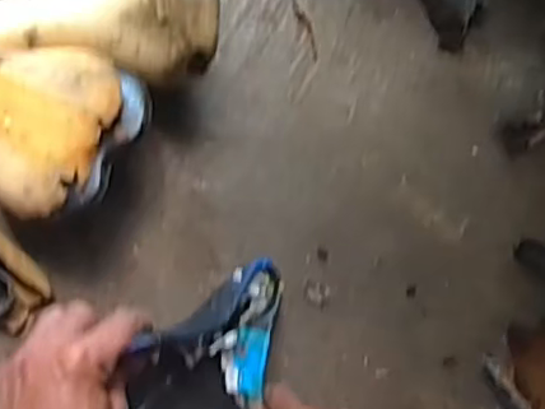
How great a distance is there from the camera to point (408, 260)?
24.25 inches

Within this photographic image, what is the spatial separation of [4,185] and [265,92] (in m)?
0.227

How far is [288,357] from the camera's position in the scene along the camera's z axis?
23.56 inches

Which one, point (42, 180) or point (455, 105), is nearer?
point (42, 180)

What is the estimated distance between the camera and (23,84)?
1.802 ft

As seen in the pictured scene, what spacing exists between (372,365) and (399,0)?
0.304 meters

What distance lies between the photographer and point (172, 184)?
2.023ft

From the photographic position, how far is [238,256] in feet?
1.996

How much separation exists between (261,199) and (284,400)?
0.177m

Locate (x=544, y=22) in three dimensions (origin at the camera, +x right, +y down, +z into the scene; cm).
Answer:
(21.9, -14.6, 62.9)

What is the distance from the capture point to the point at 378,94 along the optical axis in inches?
24.89

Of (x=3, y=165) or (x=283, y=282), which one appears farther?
(x=283, y=282)

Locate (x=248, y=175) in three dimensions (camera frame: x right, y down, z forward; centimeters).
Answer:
(-2.0, -2.4, 61.9)

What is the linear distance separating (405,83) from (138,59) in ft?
0.737

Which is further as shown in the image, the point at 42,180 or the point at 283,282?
the point at 283,282

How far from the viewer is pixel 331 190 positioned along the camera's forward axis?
2.040 ft

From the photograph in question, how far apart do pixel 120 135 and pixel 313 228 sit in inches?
7.10

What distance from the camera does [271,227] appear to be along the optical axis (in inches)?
24.15

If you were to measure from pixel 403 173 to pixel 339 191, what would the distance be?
5.4 centimetres

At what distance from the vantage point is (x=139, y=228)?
2.005 ft

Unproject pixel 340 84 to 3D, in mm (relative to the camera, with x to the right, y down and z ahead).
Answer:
(56, -99, 632)
